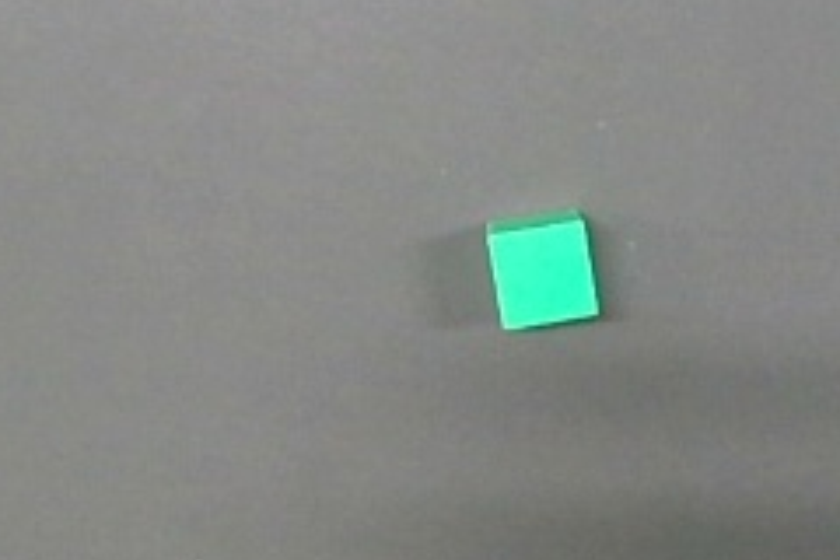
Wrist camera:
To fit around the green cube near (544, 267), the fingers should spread 0.034 m.
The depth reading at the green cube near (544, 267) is 0.496 m.
